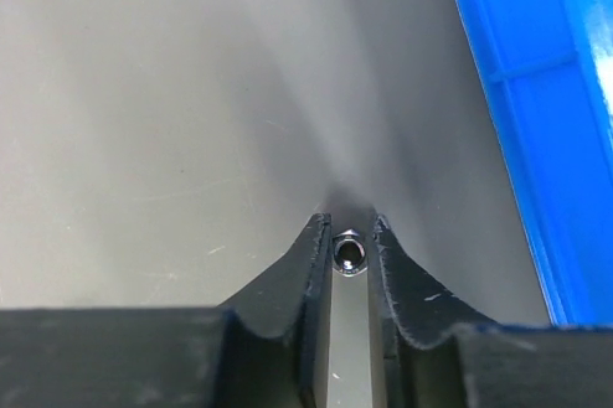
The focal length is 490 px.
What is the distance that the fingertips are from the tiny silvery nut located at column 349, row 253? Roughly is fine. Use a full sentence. The gap between the jaw tips and the tiny silvery nut located at column 349, row 253 is about 1 centimetre.
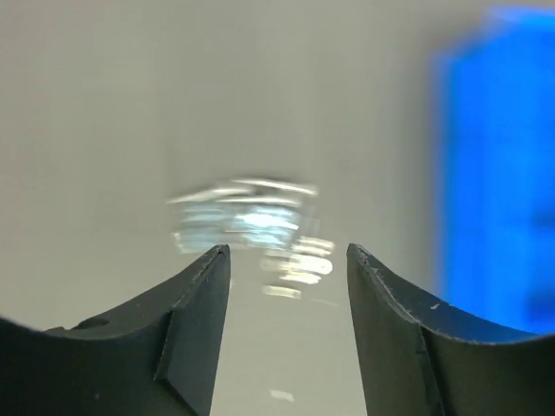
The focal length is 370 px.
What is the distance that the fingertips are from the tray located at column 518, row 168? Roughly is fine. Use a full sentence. The gap between the jaw tips and the tray located at column 518, row 168 is about 22 centimetres.
